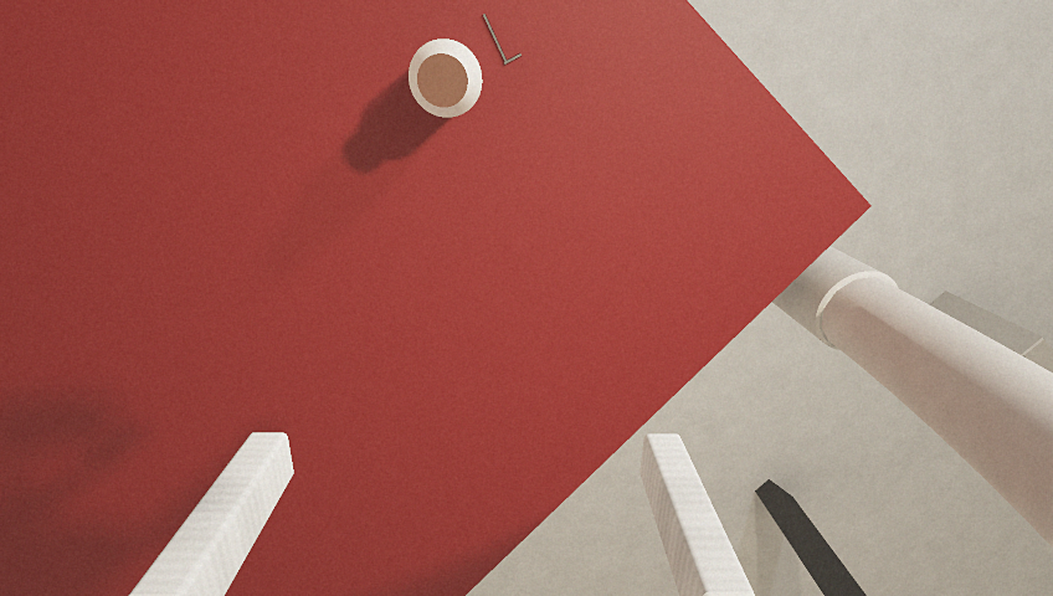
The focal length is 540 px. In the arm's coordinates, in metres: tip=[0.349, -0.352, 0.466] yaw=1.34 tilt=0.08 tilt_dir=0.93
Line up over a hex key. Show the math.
Hex key: at (498, 45)
Where the gripper would land: (470, 168)
Gap right in the picture ~ 0.026 m
Gap up in the picture ~ 0.099 m
Picture right, in the arm's axes = (cos(yaw), sin(yaw)) = (cos(1.34), sin(1.34)) = (0.229, 0.973)
Picture up, in the arm's axes = (-sin(yaw), cos(yaw)) = (-0.973, 0.229)
Move = gap right * picture right + gap up * picture up = 0.026 * (0.229, 0.973) + 0.099 * (-0.973, 0.229) = (-0.090, 0.048) m
Target = tip + move = (0.349, -0.352) + (-0.090, 0.048) = (0.259, -0.304) m
Length of the move = sqrt((-0.090)**2 + 0.048**2) = 0.102 m
Lined up to begin with (within 0.02 m)? 0.102 >= 0.02, so no
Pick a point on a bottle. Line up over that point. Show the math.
Bottle: at (445, 77)
Where the gripper would land: (470, 168)
Gap right in the picture ~ -0.013 m
Gap up in the picture ~ 0.077 m
Picture right, in the arm's axes = (cos(yaw), sin(yaw)) = (cos(1.34), sin(1.34)) = (0.229, 0.973)
Picture up, in the arm's axes = (-sin(yaw), cos(yaw)) = (-0.973, 0.229)
Move = gap right * picture right + gap up * picture up = -0.013 * (0.229, 0.973) + 0.077 * (-0.973, 0.229) = (-0.078, 0.005) m
Target = tip + move = (0.349, -0.352) + (-0.078, 0.005) = (0.271, -0.347) m
Length of the move = sqrt((-0.078)**2 + 0.005**2) = 0.078 m
Lined up to begin with (within 0.02 m)? 0.078 >= 0.02, so no
